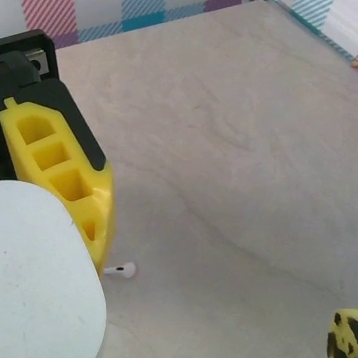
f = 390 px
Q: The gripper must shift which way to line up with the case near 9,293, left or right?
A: left
